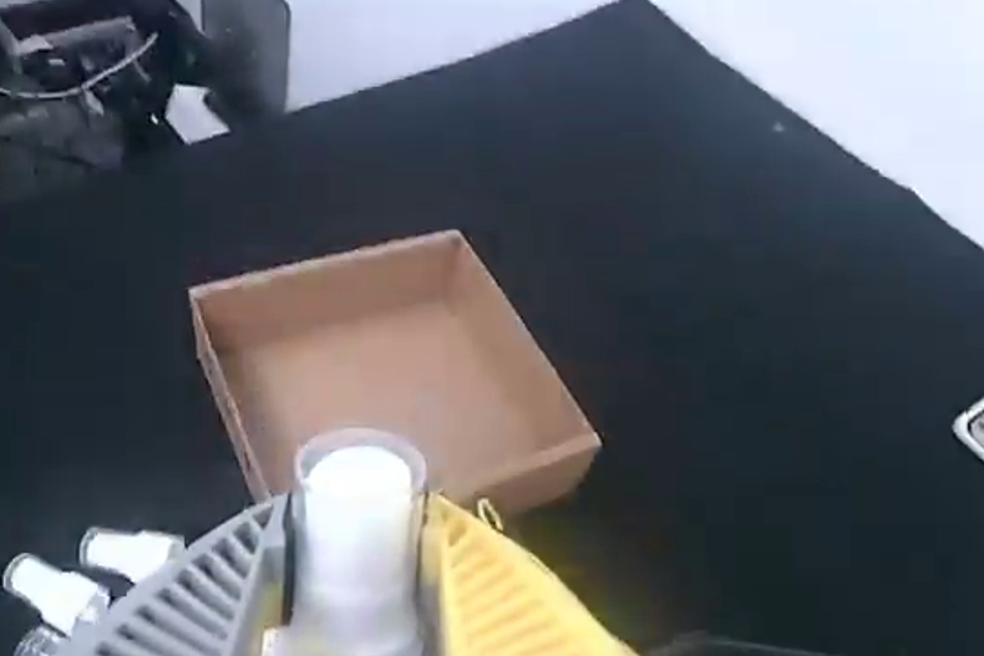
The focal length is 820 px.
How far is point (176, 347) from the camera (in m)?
0.459
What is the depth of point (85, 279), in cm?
48.1
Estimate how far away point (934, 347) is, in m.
0.511
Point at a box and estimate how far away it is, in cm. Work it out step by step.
Pixel: (382, 371)
Edges: (227, 428), (545, 357)
Size in pixels = √((545 − 227)² + (428 − 357)²) = 326 px
Real size ≈ 16.9 cm
Depth = focal length × real size ÷ size in pixels = 820 × 16.9 ÷ 326 = 42.5 cm
